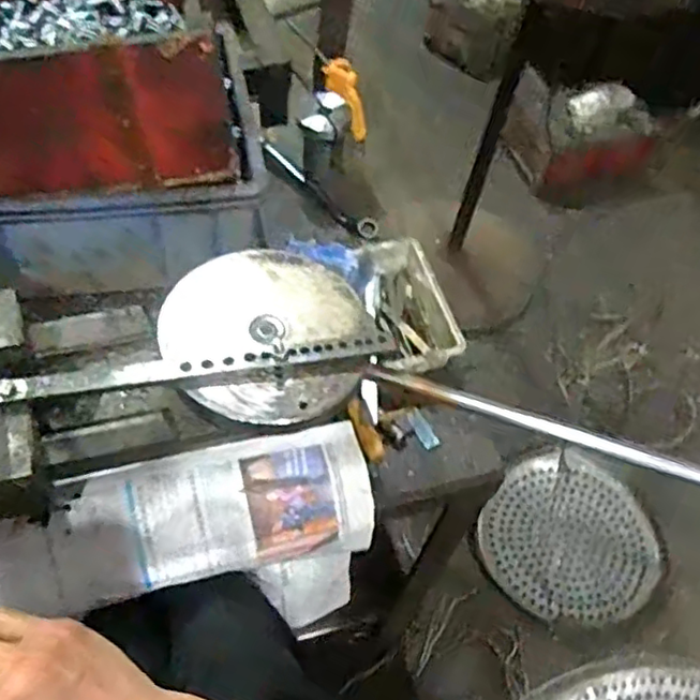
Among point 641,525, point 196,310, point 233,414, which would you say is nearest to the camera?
point 233,414

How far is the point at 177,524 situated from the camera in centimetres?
62.5

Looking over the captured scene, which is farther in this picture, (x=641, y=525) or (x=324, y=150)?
(x=641, y=525)

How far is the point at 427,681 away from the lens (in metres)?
1.26

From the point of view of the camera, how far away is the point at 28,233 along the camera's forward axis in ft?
2.37

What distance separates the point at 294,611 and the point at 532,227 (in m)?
1.28

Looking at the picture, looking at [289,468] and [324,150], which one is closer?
[289,468]

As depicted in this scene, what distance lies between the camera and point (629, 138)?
209.3 centimetres

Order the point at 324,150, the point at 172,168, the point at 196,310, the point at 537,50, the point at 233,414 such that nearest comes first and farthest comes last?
the point at 233,414, the point at 196,310, the point at 172,168, the point at 324,150, the point at 537,50

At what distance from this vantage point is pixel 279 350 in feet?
1.94

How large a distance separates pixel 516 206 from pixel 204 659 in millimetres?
1462

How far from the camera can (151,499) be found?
629 millimetres

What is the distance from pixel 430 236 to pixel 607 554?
2.803 feet

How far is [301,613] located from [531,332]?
1.19 m

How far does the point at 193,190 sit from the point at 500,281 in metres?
1.20

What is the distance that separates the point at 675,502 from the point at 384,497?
1019 millimetres

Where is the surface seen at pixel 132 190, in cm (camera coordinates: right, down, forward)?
(-22.5, -16.0, 72.0)

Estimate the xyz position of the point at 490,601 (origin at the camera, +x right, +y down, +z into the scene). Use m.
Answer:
(0.282, 0.516, 1.369)

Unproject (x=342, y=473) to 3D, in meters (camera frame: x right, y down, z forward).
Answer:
(-0.009, 0.124, 0.670)

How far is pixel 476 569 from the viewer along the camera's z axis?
139.7 centimetres

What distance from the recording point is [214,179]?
0.74m

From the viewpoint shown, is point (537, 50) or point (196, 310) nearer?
point (196, 310)

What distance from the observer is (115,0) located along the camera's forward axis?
778 millimetres
